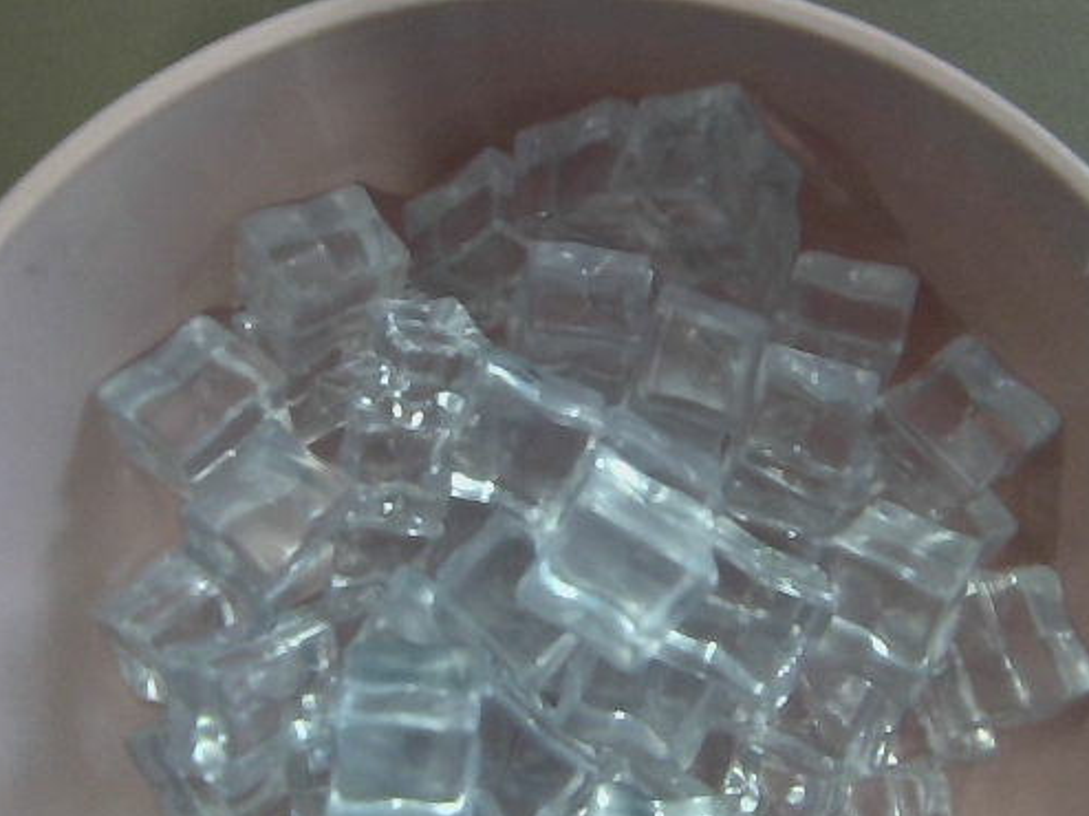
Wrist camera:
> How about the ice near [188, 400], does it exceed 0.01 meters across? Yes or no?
Yes
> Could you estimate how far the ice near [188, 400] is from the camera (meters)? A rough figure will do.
~0.18 meters
